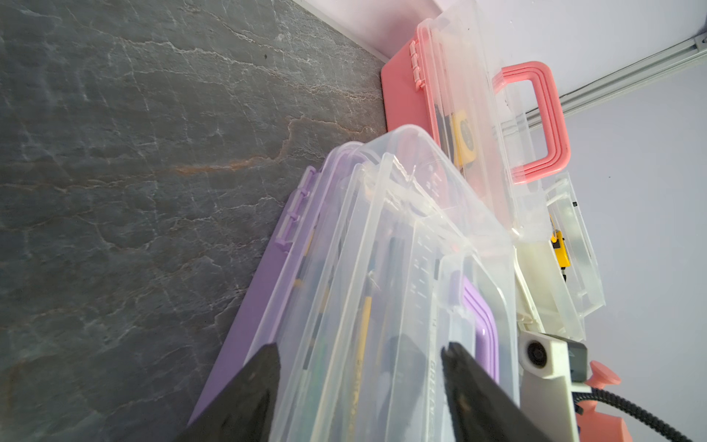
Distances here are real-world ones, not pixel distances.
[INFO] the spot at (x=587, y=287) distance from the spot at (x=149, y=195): 69.2 cm
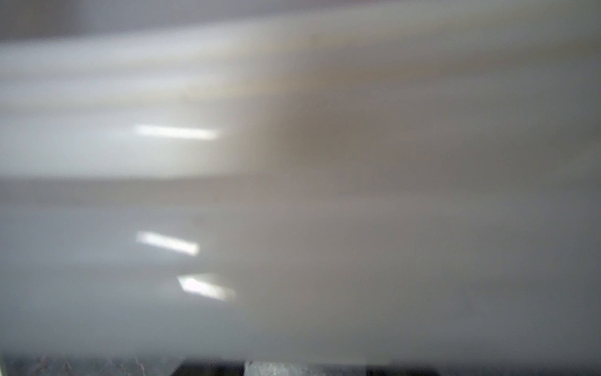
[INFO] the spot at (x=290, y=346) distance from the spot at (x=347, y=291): 4.7 cm
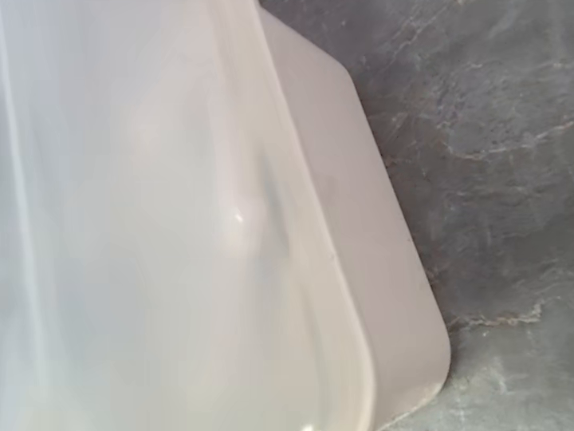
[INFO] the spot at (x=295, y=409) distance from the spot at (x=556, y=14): 14.8 cm
